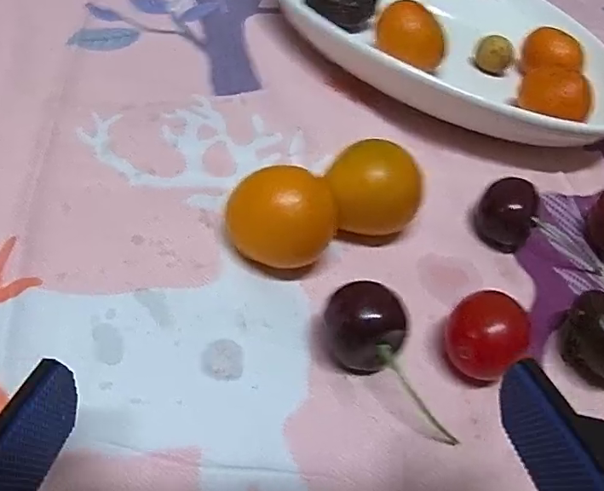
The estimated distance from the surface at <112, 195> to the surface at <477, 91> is 207 mm.
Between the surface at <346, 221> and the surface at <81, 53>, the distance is 169 mm.
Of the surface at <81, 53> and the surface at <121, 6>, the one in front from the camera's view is the surface at <81, 53>.
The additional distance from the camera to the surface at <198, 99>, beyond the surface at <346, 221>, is 46 mm.
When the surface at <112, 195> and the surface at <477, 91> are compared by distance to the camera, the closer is the surface at <112, 195>.
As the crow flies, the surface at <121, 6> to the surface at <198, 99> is 112 mm.
